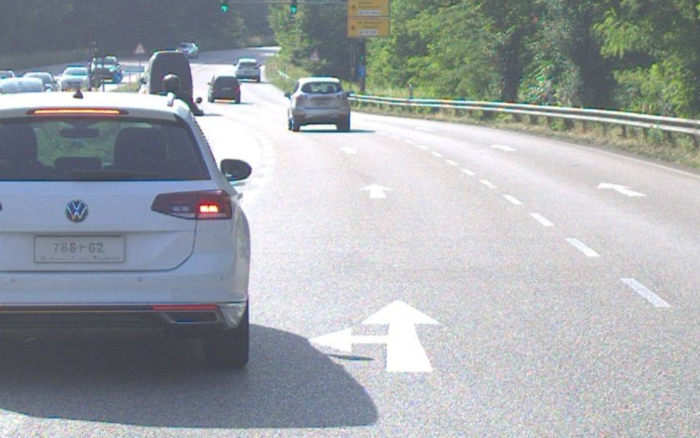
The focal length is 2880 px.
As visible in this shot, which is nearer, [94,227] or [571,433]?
[571,433]

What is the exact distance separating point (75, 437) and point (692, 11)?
66.7 metres

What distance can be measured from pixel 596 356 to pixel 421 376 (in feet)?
4.65

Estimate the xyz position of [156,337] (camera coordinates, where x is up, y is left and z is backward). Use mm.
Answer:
(-558, 921, -13700)

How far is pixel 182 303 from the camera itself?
1354 centimetres

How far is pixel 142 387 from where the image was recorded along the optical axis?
14.2 meters

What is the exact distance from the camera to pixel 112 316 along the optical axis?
13535 millimetres

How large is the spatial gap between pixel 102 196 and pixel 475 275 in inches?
357

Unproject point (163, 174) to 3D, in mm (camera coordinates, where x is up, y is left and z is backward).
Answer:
(206, 875, -13562)

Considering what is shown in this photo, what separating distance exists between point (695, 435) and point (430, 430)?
1.15 meters

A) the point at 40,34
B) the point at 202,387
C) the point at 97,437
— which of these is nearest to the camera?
the point at 97,437

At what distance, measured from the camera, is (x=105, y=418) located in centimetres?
1295

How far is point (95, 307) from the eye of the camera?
44.2ft

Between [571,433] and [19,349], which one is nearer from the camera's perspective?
[571,433]

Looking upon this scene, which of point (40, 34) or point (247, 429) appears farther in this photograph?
point (40, 34)

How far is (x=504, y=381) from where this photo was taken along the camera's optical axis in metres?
14.6

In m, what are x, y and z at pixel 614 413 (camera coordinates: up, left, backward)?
(-0.88, -1.21, -13.20)

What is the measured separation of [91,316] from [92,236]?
374 millimetres

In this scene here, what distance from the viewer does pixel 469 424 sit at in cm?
1279

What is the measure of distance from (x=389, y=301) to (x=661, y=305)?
184 cm

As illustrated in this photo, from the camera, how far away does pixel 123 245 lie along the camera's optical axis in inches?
533

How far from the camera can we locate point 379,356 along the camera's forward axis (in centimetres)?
1598

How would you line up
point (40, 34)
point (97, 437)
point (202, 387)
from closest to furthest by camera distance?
1. point (97, 437)
2. point (202, 387)
3. point (40, 34)
